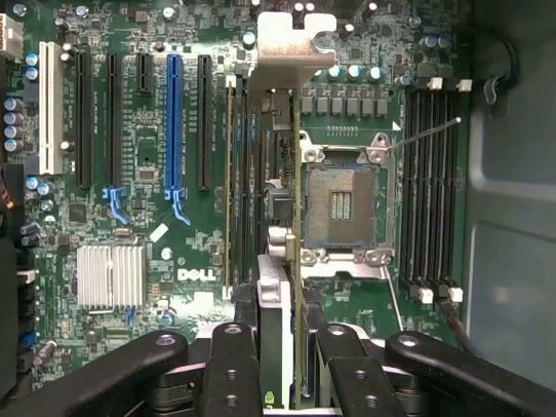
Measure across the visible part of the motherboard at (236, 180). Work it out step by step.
Physical size ≈ 30.5 cm
Opposite edges: (27, 191), (464, 169)
Size in pixels = √((464 - 27)² + (191 - 169)²) = 438 px
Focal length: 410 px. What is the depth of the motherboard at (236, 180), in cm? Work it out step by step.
Depth = focal length · physical size / size in pixels = 410 · 30.5 / 438 = 28.6 cm
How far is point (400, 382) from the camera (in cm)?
9.4
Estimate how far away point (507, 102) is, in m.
0.252
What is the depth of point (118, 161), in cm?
27.5
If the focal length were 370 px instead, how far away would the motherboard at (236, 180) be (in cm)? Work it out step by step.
Depth = focal length · physical size / size in pixels = 370 · 30.5 / 438 = 25.8 cm
